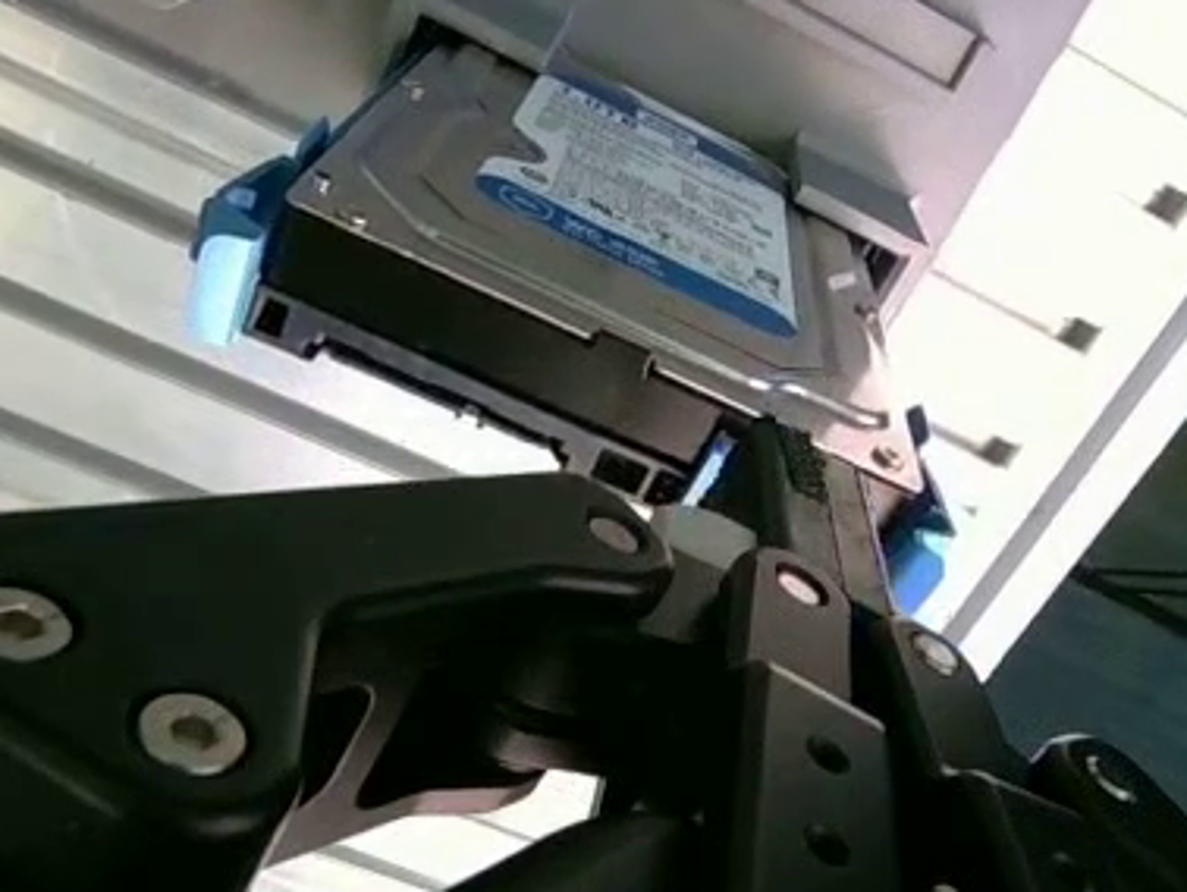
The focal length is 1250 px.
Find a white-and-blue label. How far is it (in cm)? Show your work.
Location: (642, 199)
Endpoints: (513, 122), (789, 260)
Apparent size = sqrt((789 - 513)^2 + (260 - 122)^2) = 309 px
Physical size ≈ 5.8 cm
Distance from the camera = focal length * physical size / apparent size = 1250 * 5.8 / 309 = 23.5 cm
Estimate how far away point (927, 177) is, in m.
0.307
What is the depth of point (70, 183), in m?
0.318
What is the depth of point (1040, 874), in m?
0.093
